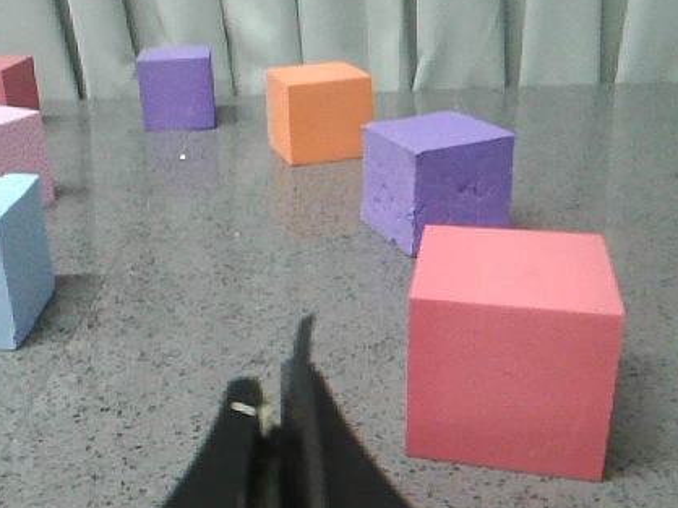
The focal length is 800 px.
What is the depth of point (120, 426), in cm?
29.0
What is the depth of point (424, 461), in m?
0.26
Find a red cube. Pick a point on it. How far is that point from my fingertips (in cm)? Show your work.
Where the fingertips would meet: at (282, 437), depth ≈ 11.7 cm
Red cube: at (518, 310), depth ≈ 23.7 cm
Forward = object depth − fingertip depth = 23.7 − 11.7 = 12.0 cm
Right of the fingertips ≈ 7.3 cm
Down from the fingertips ≈ -0.5 cm
Total distance = √(forward² + right² + down²) = √(12.0² + 7.3² + (-0.5)²) = 14.1 cm
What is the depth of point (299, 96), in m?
0.54
